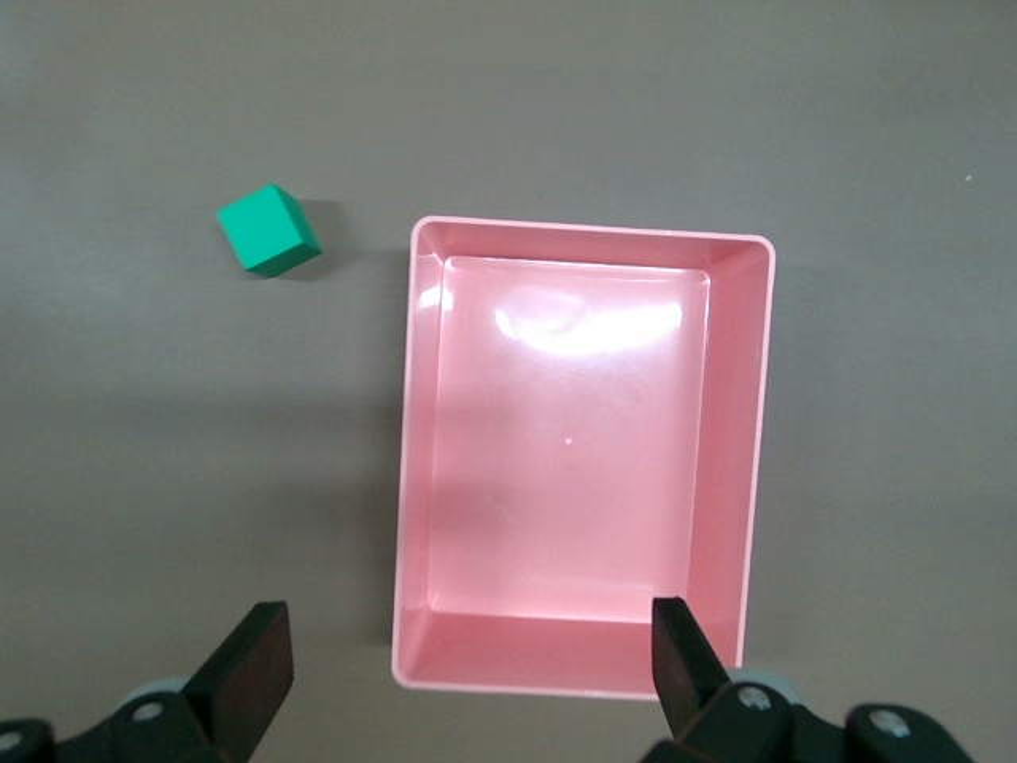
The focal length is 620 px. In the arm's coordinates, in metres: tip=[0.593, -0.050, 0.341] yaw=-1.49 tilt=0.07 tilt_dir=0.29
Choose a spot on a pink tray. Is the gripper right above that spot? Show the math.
Pink tray: pixel (588, 361)
Going straight down, the gripper lands at: (501, 437)
Error right in the image ≈ 0.072 m
Error up in the image ≈ 0.061 m
Image right, in the arm's axes = (cos(yaw), sin(yaw)) = (cos(-1.49), sin(-1.49)) = (0.081, -0.997)
Image up, in the arm's axes = (-sin(yaw), cos(yaw)) = (0.997, 0.081)
Move = error right × image right + error up × image up = 0.072 × (0.081, -0.997) + 0.061 × (0.997, 0.081) = (0.067, -0.067) m
New position = tip + move = (0.593, -0.050) + (0.067, -0.067) = (0.660, -0.117) m
Distance to move = √(0.067² + (-0.067)²) = 0.095 m
Lined up (within 0.02 m)? 0.095 ≥ 0.02, so no
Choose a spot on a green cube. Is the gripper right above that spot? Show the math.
Green cube: pixel (266, 229)
Going straight down, the gripper lands at: (501, 437)
Error right in the image ≈ -0.170 m
Error up in the image ≈ 0.161 m
Image right, in the arm's axes = (cos(yaw), sin(yaw)) = (cos(-1.49), sin(-1.49)) = (0.081, -0.997)
Image up, in the arm's axes = (-sin(yaw), cos(yaw)) = (0.997, 0.081)
Move = error right × image right + error up × image up = -0.170 × (0.081, -0.997) + 0.161 × (0.997, 0.081) = (0.147, 0.183) m
New position = tip + move = (0.593, -0.050) + (0.147, 0.183) = (0.740, 0.133) m
Distance to move = √(0.147² + 0.183²) = 0.235 m
Lined up (within 0.02 m)? 0.235 ≥ 0.02, so no
